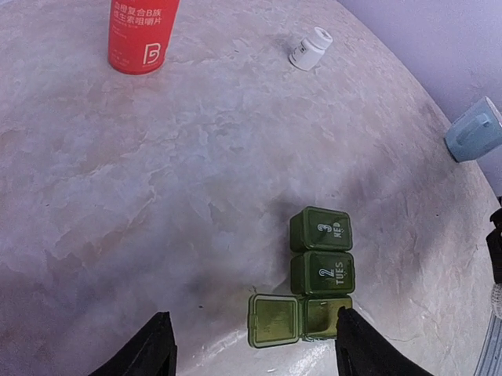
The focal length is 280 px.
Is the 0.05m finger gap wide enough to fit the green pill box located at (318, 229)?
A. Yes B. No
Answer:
A
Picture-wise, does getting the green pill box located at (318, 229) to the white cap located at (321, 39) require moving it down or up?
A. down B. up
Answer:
B
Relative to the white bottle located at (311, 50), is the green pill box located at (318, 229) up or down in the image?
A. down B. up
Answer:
A
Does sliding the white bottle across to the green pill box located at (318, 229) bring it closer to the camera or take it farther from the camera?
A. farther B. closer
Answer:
B
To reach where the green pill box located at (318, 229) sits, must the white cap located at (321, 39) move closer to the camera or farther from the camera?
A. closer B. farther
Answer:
A
